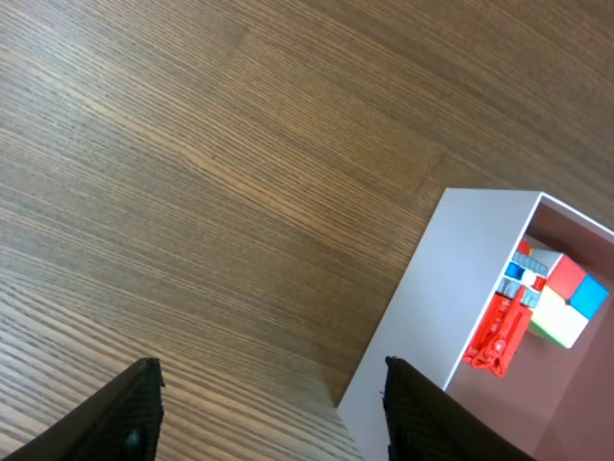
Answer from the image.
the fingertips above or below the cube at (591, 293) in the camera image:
below
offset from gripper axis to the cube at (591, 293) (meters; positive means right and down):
[+0.219, +0.091]
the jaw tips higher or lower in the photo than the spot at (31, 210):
lower
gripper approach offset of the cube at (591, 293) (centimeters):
16.7
